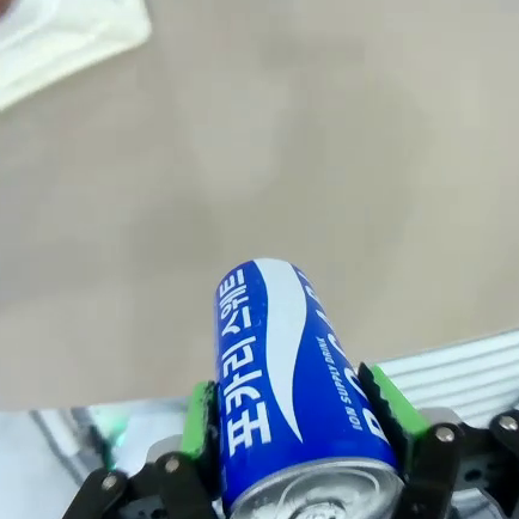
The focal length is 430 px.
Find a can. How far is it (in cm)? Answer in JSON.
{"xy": [307, 453], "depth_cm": 10.1}
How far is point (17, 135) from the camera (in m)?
0.348
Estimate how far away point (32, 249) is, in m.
0.394
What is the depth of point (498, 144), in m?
0.339
